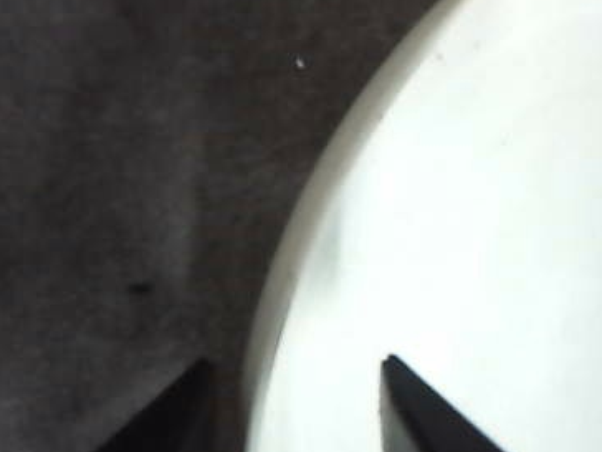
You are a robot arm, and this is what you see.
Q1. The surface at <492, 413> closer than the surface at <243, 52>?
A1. No.

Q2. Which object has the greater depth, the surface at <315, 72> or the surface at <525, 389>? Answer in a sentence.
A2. The more distant is the surface at <525, 389>.

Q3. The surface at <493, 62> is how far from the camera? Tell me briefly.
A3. Somewhere near 14.0 centimeters.

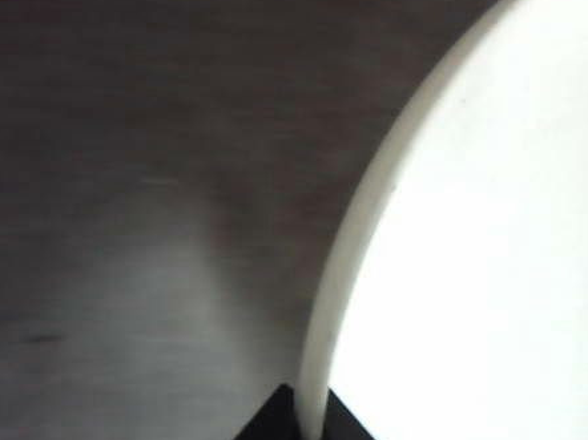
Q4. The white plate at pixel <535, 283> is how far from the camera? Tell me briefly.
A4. Somewhere near 16.5 centimeters.

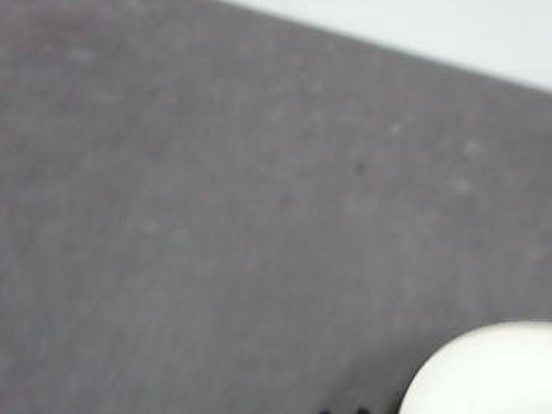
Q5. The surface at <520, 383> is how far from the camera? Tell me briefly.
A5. Somewhere near 31.7 centimeters.

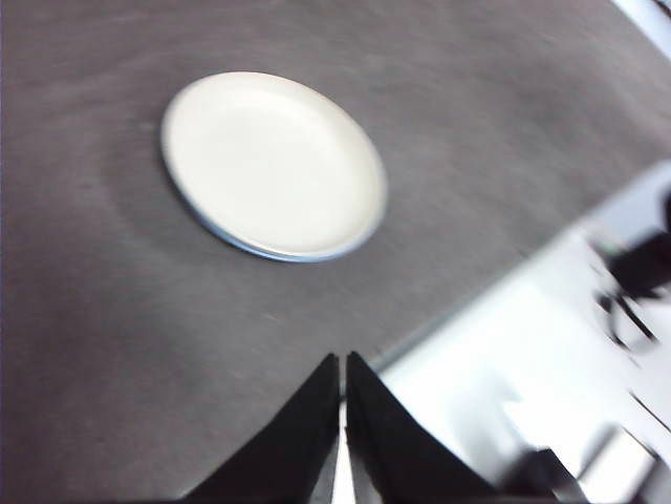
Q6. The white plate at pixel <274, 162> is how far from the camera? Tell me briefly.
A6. Somewhere near 46.9 centimeters.

